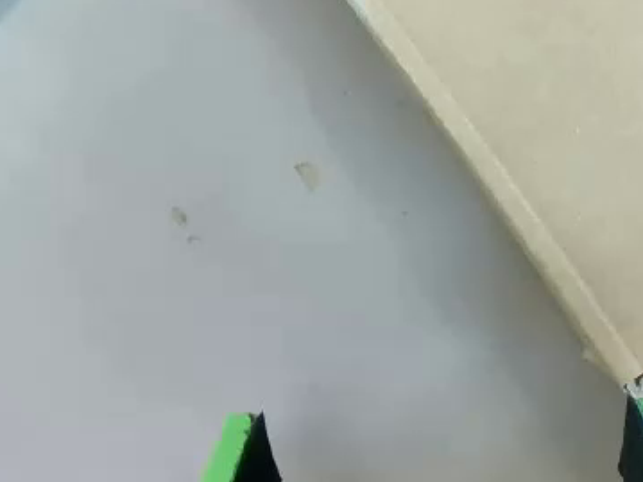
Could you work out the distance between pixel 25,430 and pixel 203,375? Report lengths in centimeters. Just about 10.9 cm.
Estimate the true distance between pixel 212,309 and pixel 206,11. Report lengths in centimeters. 13.4 cm
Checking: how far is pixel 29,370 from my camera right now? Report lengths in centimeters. I'd say 29.6 cm.
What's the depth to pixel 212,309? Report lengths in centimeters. It's 26.8 cm away.
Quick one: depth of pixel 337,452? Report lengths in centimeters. It's 24.6 cm away.
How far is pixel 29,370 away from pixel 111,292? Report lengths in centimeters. About 6.5 cm.
